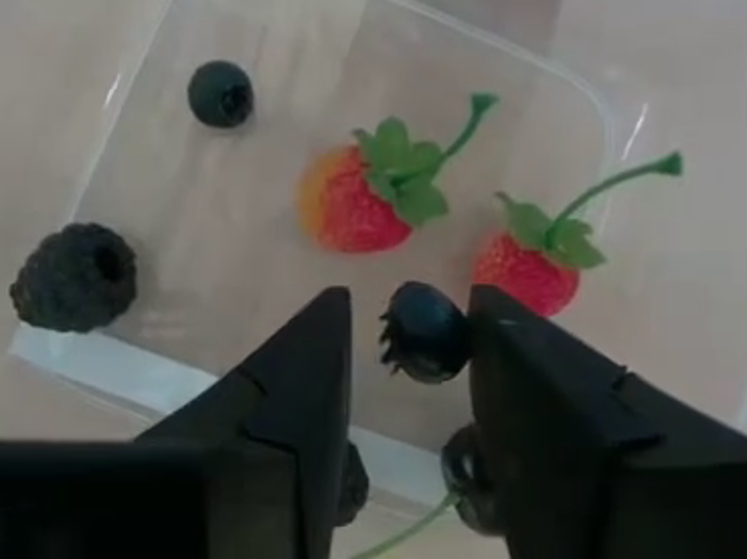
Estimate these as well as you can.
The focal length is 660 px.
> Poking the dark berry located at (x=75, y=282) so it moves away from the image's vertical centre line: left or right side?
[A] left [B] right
B
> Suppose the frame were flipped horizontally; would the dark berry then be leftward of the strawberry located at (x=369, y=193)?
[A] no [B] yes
A
